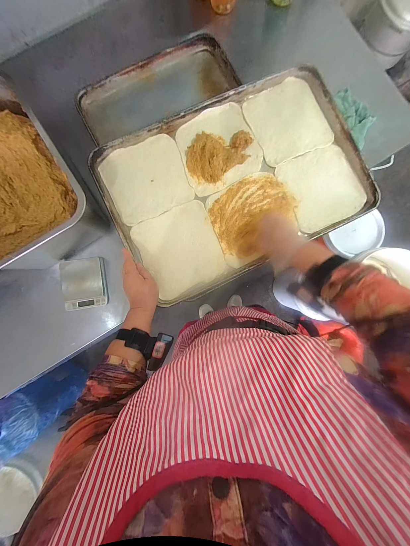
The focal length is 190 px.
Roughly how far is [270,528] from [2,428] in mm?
1237

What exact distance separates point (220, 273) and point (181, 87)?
20.24 inches

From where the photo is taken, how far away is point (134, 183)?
0.456m

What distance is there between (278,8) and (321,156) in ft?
1.681

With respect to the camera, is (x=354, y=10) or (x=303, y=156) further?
(x=354, y=10)

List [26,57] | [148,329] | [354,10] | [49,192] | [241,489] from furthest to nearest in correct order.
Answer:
[354,10]
[26,57]
[49,192]
[148,329]
[241,489]

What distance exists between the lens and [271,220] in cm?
38.1

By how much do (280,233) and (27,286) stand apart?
635 mm

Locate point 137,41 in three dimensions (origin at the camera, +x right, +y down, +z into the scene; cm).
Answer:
(-19.9, -68.4, 55.4)

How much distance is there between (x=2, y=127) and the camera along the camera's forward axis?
38.7 cm

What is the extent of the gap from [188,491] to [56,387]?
1.161m

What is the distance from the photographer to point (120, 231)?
42.9 centimetres

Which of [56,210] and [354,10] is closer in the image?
[56,210]

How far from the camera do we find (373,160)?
555 millimetres

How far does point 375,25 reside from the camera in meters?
0.863

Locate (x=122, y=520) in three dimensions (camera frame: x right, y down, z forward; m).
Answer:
(-0.060, 0.180, 0.137)

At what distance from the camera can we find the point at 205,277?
450 millimetres

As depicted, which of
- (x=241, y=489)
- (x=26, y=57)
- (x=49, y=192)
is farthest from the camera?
(x=26, y=57)

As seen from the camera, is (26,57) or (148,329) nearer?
(148,329)

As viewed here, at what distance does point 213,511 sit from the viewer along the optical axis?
13.0 cm

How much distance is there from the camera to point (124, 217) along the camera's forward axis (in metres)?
0.454

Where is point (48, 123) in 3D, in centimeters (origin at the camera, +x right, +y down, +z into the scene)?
(-40.3, -38.6, 48.4)

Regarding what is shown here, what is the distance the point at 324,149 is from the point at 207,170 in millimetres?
299
